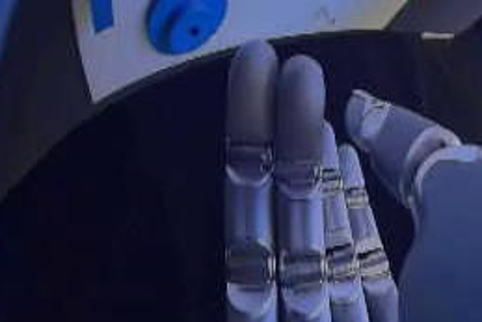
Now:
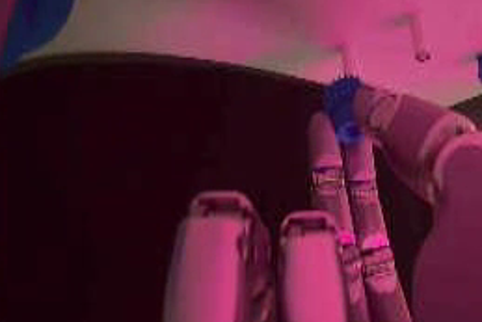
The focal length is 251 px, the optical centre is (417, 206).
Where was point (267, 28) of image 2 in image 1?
[287, 15]
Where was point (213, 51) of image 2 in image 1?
[263, 36]
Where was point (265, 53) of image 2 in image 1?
[286, 27]
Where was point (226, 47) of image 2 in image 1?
[269, 31]
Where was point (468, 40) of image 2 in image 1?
out of view
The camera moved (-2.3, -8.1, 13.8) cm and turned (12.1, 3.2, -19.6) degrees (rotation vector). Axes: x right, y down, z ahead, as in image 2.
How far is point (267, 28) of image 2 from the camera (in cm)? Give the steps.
Same point in image 1: (287, 15)
Lens distortion: too large to triangulate
Depth by eye ≈ 8.9 cm
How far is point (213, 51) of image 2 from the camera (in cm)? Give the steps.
Same point in image 1: (263, 36)
Lens distortion: too large to triangulate
Depth by eye ≈ 8.6 cm
